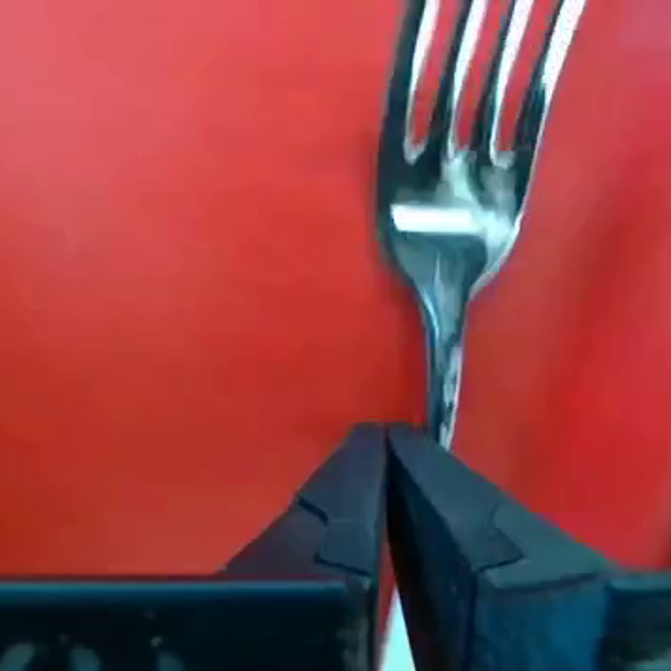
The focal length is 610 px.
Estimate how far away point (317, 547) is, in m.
0.062
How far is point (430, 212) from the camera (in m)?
0.100
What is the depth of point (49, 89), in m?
0.094
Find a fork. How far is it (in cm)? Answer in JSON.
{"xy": [455, 181], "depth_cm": 10.0}
